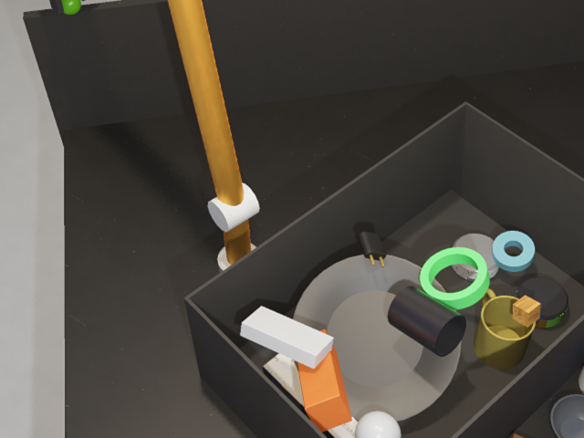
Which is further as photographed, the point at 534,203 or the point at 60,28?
the point at 60,28

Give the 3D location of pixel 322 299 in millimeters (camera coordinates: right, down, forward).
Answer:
(48, 127, 1359)

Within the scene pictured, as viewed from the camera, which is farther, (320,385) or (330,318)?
(330,318)

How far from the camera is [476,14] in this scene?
1.722 m

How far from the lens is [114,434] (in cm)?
133.4

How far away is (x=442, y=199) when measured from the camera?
5.320 ft

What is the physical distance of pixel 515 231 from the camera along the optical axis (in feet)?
4.872

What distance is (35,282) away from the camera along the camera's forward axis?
233.2 cm

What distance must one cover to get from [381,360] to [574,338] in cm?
28.9

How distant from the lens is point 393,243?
5.110 ft

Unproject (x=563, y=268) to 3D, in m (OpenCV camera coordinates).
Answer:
(0.471, 0.086, 1.505)

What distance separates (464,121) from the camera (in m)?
1.498

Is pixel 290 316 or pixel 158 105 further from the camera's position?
pixel 158 105

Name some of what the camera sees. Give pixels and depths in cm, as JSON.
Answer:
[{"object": "mug", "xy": [504, 327], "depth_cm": 143.5}]

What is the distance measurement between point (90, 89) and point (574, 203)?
0.931m

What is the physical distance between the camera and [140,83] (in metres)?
1.709

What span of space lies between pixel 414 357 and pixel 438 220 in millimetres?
339

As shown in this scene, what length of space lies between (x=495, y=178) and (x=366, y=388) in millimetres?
451
